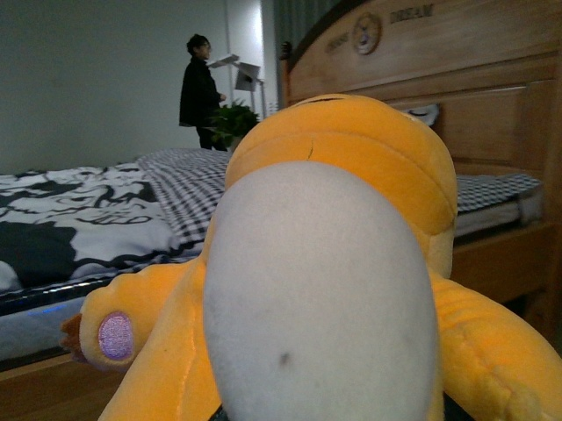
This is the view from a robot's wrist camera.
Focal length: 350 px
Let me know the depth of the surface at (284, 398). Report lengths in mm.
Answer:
About 83 millimeters
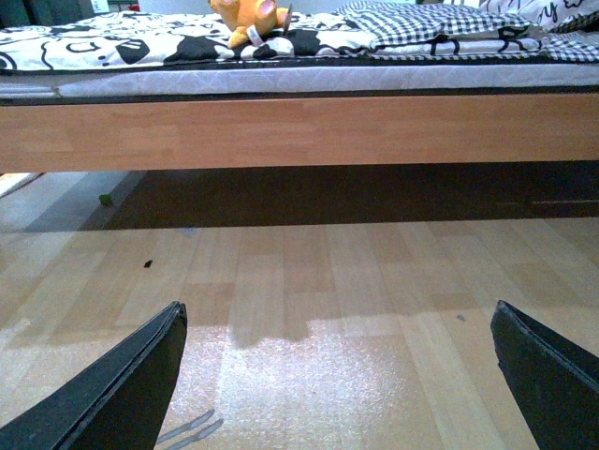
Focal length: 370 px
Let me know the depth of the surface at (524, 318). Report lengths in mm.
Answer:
About 91 millimeters
